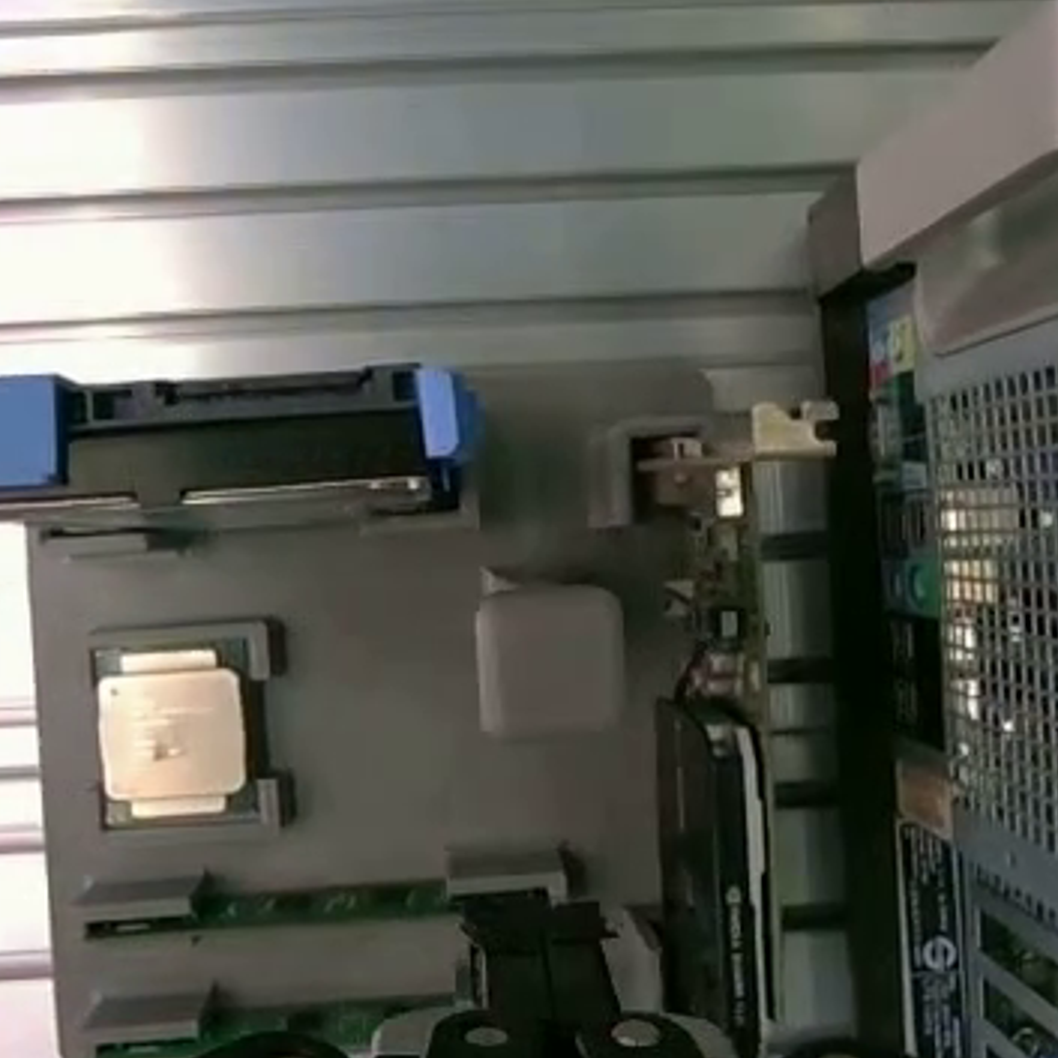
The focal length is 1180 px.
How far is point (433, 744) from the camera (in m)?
0.367
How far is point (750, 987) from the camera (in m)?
0.297
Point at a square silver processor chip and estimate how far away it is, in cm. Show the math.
Location: (169, 723)
Endpoints: (100, 746), (243, 737)
Apparent span = √((243 - 100)² + (746 - 737)²) = 143 px
Physical span ≈ 4.3 cm
Distance = focal length · physical span / apparent span = 1180 · 4.3 / 143 = 35.5 cm
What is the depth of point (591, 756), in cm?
36.9
